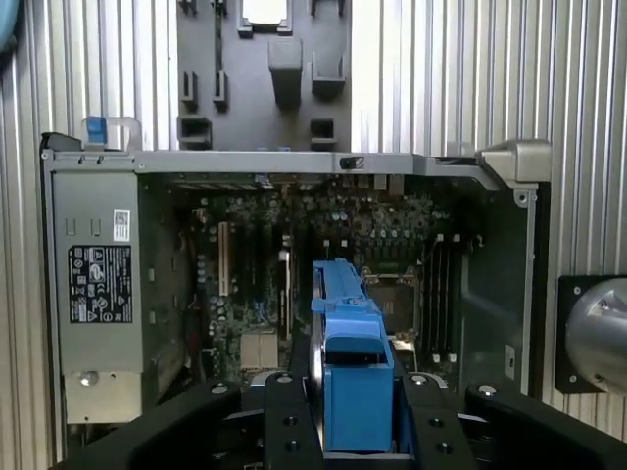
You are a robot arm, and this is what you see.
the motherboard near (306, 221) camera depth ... 18.0in
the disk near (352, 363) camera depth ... 4.6in
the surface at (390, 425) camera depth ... 4.4in
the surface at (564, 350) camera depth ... 20.2in
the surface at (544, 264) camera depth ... 12.9in
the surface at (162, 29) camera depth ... 18.1in
